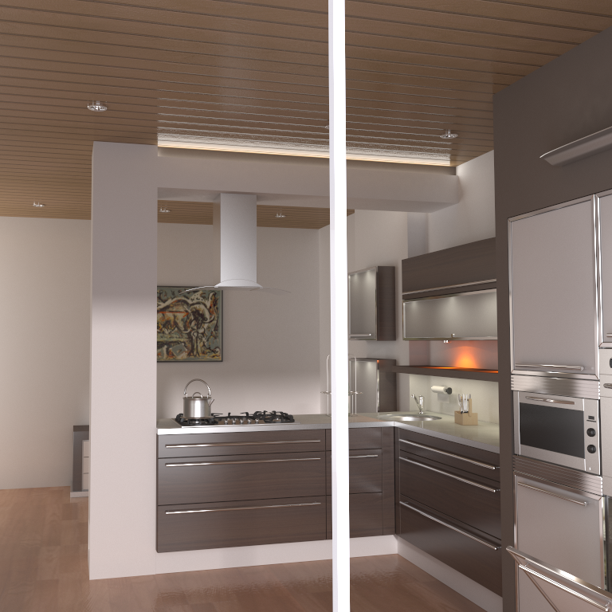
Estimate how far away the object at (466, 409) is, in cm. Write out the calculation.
Edges: (466, 394), (466, 425)
Physical size ~ 20.3 cm
Size in the image = 425 - 394 = 31 px
Focal length ~ 710 px
Depth = focal length * physical size / size in the image = 710 * 20.3 / 31 = 464.9 cm
